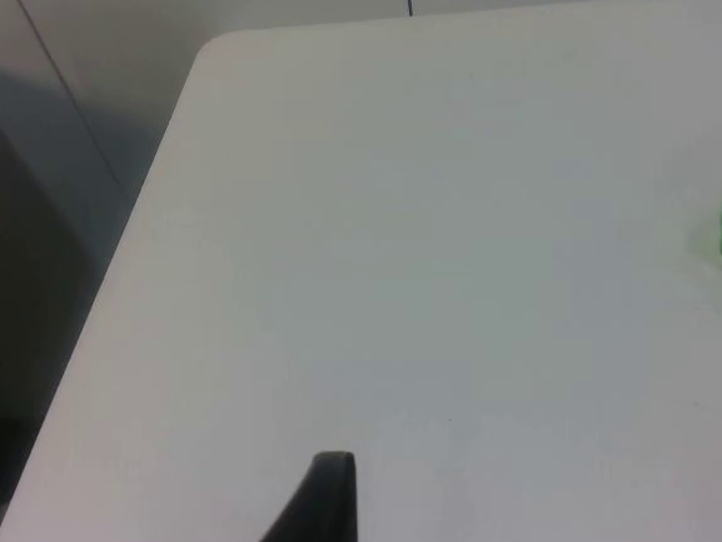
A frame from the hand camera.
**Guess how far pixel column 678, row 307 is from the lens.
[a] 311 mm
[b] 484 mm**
b

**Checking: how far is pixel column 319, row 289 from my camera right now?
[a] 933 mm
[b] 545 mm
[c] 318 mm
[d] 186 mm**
b

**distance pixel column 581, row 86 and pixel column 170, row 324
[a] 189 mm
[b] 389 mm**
b

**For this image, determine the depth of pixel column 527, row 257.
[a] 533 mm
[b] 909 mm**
a

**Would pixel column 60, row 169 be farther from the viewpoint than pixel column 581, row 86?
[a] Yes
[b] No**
a

